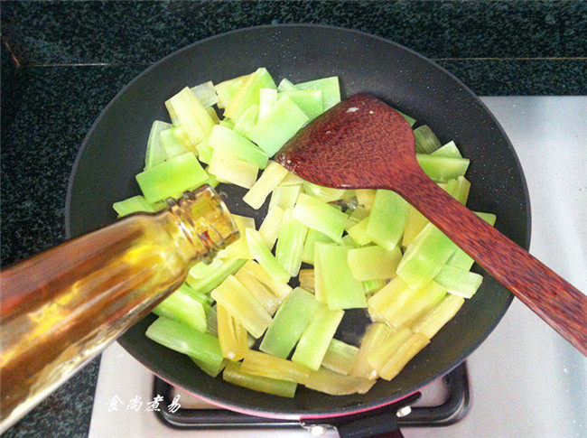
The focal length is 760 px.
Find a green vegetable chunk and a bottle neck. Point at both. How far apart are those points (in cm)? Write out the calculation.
Green vegetable chunk: at (185, 340), depth ≈ 46.2 cm
Bottle neck: at (200, 224), depth ≈ 38.1 cm
Offset in the image plane ≈ 7.3 cm
Depth offset = 46.2 − 38.1 = 8.1 cm
Straight-line distance = √(offset in the image plane² + depth offset²) = √(7.3² + 8.1²) = 10.9 cm
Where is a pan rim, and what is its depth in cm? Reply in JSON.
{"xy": [335, 410], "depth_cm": 40.8}
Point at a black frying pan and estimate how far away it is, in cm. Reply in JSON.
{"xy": [358, 75], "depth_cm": 56.2}
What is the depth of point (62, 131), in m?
0.556
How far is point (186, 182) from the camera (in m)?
0.524
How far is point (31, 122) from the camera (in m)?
0.561
